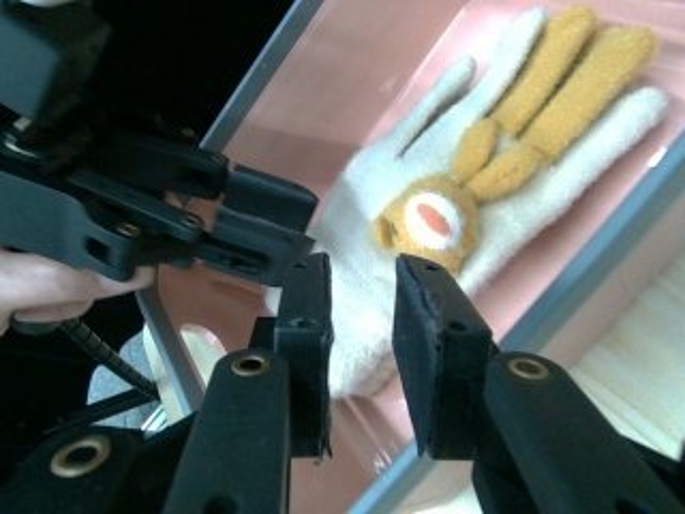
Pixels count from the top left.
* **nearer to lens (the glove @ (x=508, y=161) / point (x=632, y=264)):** Point (x=632, y=264).
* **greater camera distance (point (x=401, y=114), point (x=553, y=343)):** Point (x=401, y=114).
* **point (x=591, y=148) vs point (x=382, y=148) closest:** Point (x=591, y=148).
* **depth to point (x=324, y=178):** 0.30 meters.
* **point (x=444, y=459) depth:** 0.08 meters.
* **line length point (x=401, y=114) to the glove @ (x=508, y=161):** 0.11 meters.
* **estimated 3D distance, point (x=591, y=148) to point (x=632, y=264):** 0.06 meters.
